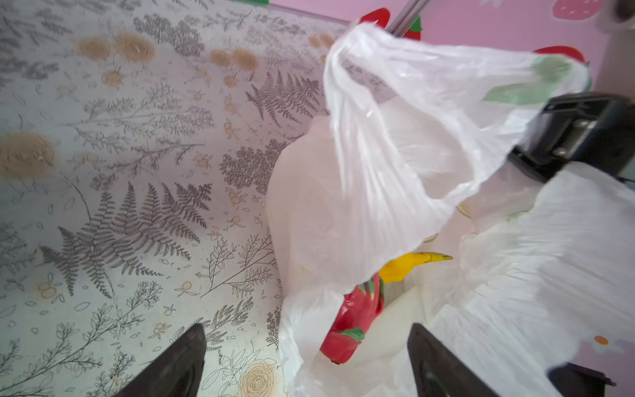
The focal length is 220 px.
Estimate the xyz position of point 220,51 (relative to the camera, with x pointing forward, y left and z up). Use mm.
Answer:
(345, 137, 227)

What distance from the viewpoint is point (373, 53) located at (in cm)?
12.1

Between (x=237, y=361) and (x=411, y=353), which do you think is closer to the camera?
(x=411, y=353)

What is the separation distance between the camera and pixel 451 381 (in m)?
0.066

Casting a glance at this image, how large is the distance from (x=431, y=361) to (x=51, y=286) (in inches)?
11.63

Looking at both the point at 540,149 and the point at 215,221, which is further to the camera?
the point at 215,221

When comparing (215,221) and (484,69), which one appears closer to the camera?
(484,69)

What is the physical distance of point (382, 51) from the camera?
12.1cm

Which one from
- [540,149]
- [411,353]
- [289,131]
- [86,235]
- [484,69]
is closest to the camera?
[411,353]

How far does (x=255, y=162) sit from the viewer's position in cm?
31.9

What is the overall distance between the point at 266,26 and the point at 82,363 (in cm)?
50.3

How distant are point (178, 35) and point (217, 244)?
28.9 centimetres

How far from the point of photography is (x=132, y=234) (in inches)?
9.14

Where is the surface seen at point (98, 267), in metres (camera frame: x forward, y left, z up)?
(0.213, 0.201, -0.053)

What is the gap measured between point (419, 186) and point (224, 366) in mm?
254

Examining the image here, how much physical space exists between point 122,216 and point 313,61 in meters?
0.405

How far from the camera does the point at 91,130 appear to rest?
0.241 metres

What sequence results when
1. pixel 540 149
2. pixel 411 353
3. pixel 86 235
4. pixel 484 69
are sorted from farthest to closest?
pixel 86 235 > pixel 540 149 > pixel 484 69 > pixel 411 353

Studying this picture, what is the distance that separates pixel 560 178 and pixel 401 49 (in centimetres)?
15.5

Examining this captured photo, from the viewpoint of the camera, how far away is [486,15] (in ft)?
1.653

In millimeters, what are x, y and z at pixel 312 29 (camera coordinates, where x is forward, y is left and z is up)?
(468, -9, 353)

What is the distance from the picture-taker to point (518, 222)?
0.184 metres

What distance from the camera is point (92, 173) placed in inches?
9.09
